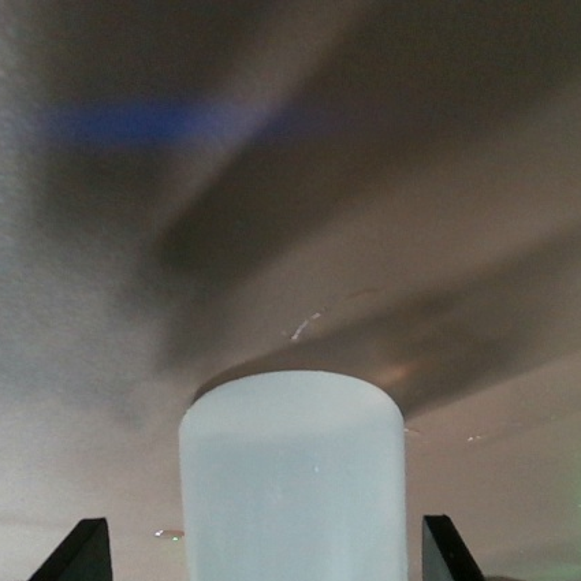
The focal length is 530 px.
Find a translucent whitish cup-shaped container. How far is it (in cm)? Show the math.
Position in the image: (294, 464)
Opposite edges: (185, 517), (403, 511)
Size in the image = sqrt((403 - 185)^2 + (517 - 511)^2) = 218 px
True size ≈ 6.3 cm
Distance from the camera = focal length * true size / size in the image = 530 * 6.3 / 218 = 15.3 cm
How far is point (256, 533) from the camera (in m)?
0.14
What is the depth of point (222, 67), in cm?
7.4
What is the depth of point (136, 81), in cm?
7.5
